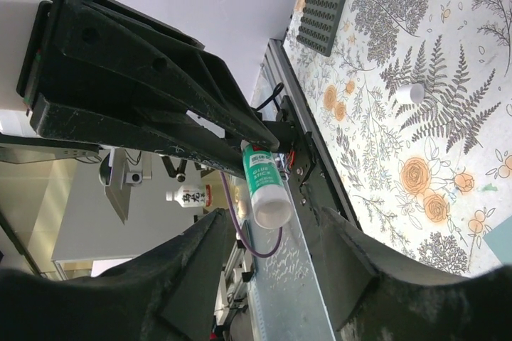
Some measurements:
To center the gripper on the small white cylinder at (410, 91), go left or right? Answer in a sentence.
To line up with the small white cylinder at (410, 91), the gripper must shift right.
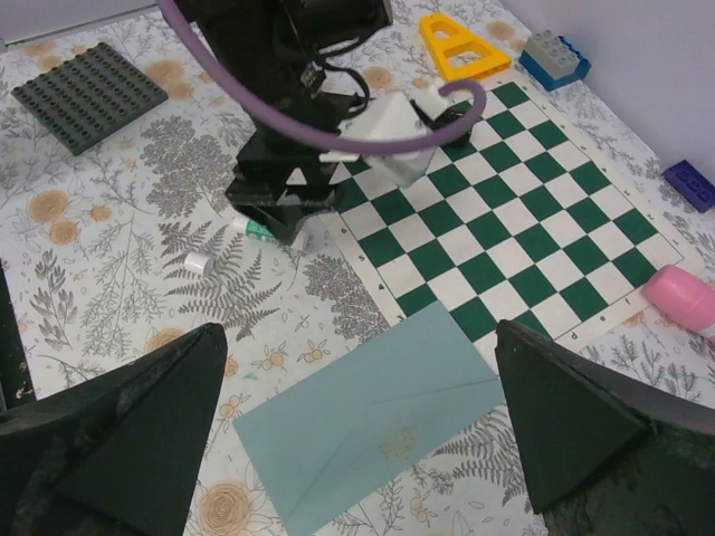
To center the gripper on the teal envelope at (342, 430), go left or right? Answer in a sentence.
To line up with the teal envelope at (342, 430), the gripper must shift left.
